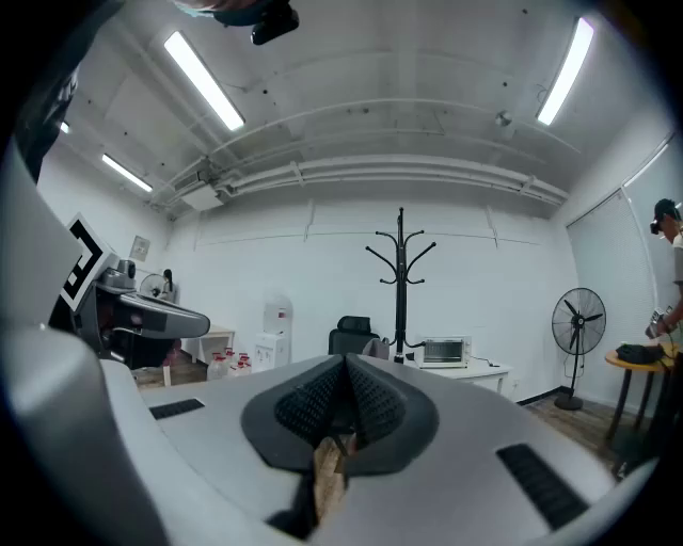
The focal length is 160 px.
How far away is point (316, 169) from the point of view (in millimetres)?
1845

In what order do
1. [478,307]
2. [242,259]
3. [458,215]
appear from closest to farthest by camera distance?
[478,307] < [458,215] < [242,259]

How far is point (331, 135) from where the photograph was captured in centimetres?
169.7

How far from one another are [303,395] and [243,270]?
263.2 cm

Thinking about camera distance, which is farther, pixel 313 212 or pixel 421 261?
pixel 313 212

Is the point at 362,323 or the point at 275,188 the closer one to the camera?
the point at 362,323

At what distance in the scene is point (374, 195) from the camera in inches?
84.31

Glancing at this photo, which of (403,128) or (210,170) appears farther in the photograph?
(210,170)

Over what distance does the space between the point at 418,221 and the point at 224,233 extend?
322.4cm

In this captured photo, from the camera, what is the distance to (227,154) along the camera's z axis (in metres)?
1.89

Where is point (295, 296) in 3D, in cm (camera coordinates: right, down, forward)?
(-62.3, 28.3, 195.9)

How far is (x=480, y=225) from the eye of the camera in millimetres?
1744

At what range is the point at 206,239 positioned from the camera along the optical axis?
2618mm

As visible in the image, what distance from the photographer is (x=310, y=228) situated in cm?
216.8

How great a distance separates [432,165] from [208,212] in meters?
4.26

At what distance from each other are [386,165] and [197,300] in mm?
3661

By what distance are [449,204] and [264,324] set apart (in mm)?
2855

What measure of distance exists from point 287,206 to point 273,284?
125.0cm

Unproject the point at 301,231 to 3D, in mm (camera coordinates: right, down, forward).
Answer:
(-609, -597, 2182)

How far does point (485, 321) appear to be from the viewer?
4.729 ft

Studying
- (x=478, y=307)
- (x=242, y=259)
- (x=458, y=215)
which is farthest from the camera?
(x=242, y=259)

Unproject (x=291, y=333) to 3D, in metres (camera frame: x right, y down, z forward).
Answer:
(-0.648, 0.720, 1.856)

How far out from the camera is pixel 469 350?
1.05 meters
